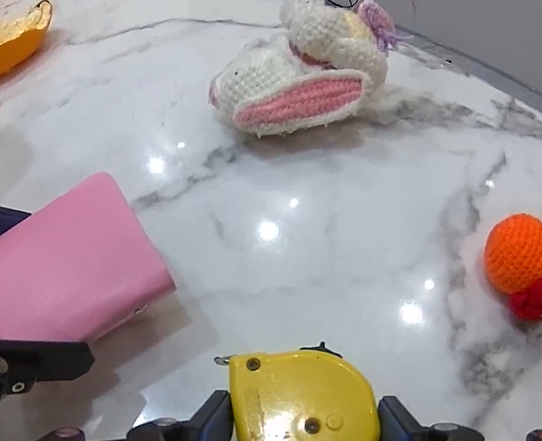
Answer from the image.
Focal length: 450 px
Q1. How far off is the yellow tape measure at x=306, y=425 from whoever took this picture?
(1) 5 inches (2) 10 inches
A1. 1

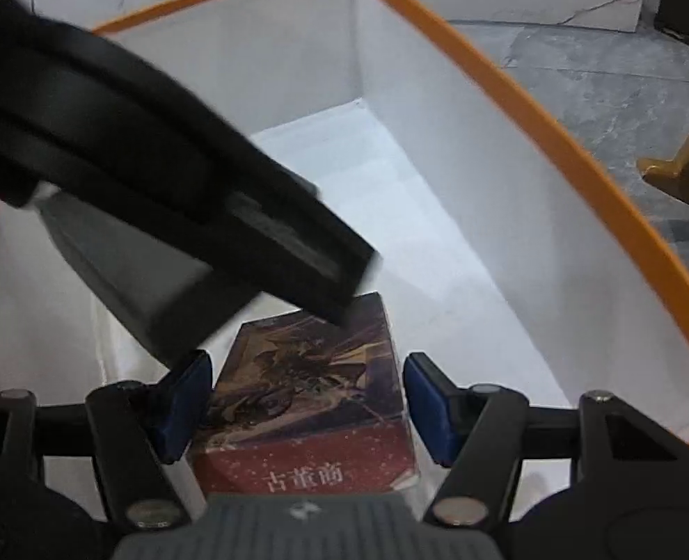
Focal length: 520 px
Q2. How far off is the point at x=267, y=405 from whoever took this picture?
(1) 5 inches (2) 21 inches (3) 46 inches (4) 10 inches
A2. 1

